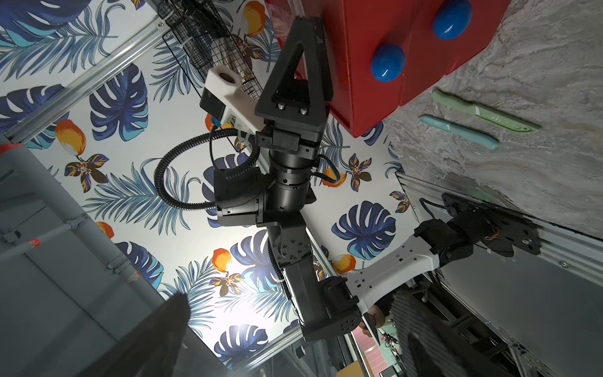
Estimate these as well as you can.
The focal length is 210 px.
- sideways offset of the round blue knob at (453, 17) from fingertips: Right 5.7 inches.
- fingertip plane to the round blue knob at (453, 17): 6.8 inches.
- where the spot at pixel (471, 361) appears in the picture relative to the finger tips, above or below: Below.
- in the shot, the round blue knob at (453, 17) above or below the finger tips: Above.
